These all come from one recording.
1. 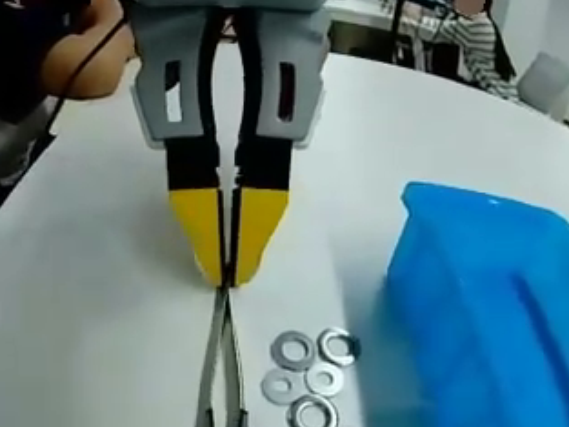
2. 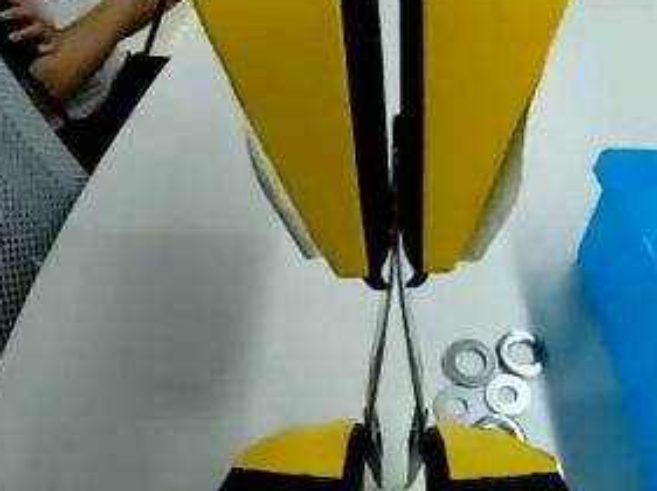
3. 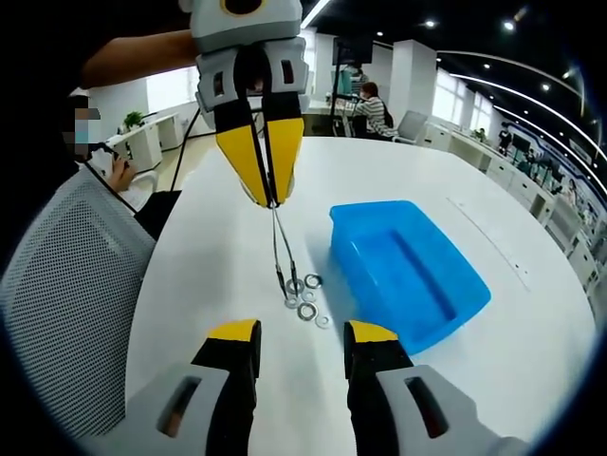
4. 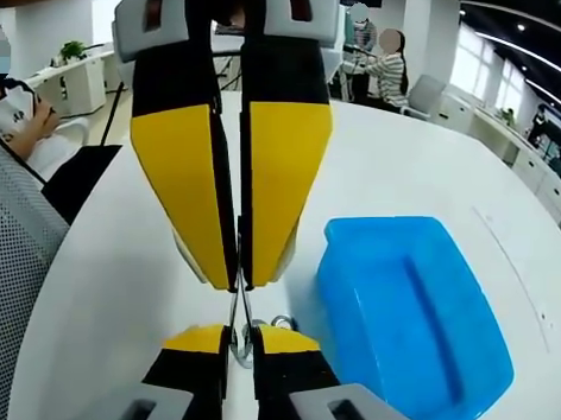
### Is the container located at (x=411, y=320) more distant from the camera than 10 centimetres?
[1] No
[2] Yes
[2]

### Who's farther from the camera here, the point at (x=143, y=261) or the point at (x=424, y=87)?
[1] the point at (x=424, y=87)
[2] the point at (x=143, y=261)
[1]

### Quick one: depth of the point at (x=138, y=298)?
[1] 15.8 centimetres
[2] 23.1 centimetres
[1]

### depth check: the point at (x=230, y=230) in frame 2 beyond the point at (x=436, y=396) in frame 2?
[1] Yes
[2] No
[1]

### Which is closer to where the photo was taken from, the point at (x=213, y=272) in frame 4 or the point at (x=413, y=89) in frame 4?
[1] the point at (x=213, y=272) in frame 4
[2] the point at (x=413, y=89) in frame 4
[1]

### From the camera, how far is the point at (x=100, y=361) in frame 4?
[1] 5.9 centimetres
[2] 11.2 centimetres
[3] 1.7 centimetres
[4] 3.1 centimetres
[2]

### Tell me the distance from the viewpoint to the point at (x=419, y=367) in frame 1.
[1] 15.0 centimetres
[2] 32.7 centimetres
[1]

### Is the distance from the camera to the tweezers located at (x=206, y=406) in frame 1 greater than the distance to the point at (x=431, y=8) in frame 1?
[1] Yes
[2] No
[2]

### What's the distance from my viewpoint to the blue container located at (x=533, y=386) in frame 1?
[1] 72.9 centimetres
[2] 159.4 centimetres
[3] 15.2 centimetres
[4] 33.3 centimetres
[3]

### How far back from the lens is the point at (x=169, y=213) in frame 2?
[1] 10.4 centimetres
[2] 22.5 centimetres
[2]

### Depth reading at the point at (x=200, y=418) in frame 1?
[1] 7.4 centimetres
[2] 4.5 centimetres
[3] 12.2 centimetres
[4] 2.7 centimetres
[3]

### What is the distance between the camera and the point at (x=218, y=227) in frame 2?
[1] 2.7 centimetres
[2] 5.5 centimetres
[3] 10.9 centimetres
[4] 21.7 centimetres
[4]

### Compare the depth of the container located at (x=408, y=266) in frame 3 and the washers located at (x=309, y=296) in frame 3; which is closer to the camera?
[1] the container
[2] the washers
[2]

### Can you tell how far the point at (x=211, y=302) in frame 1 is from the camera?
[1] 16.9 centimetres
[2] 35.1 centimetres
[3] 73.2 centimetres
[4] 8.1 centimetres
[1]

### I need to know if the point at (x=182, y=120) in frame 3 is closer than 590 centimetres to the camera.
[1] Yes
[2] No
[1]

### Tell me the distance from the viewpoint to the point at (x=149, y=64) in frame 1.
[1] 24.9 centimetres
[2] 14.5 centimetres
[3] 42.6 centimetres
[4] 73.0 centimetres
[2]

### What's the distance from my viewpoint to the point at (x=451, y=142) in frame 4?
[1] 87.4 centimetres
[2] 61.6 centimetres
[2]

